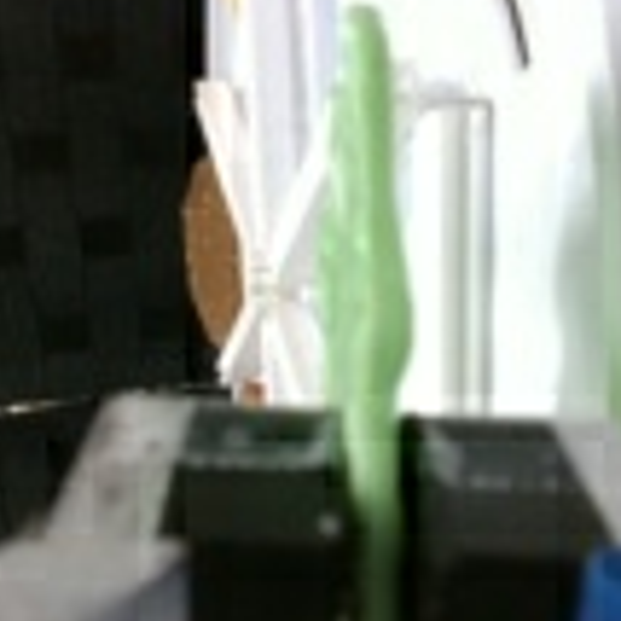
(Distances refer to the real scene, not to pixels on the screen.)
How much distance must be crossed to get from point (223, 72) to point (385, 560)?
0.878ft

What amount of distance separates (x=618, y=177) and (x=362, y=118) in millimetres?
23

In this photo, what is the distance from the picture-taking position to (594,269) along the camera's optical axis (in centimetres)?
10.0

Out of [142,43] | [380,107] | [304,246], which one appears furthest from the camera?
[142,43]

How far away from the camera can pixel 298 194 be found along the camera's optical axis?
16.3 centimetres

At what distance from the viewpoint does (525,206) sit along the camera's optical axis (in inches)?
4.58

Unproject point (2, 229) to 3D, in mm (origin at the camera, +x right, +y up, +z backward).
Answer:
(-214, 56, -626)

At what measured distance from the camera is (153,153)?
24.71 inches

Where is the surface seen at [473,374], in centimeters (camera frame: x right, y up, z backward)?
(2.5, -1.0, -13.4)

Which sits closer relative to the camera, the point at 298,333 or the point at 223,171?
the point at 298,333

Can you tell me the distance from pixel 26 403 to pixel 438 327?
594mm

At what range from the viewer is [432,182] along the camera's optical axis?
0.128 metres

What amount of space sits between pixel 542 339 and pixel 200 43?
537mm

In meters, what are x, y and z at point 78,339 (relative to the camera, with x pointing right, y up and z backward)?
(-0.174, -0.022, -0.666)

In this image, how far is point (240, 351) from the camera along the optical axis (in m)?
0.253

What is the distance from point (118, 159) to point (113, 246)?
0.063 meters

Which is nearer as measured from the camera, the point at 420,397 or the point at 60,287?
the point at 420,397

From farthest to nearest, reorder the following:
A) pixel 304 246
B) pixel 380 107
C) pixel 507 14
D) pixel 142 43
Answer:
pixel 142 43, pixel 304 246, pixel 507 14, pixel 380 107

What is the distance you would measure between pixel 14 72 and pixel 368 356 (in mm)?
585

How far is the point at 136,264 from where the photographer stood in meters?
0.654

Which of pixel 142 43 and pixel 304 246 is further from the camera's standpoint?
pixel 142 43

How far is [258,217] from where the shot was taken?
0.662 ft

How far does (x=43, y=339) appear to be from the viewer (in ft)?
2.166
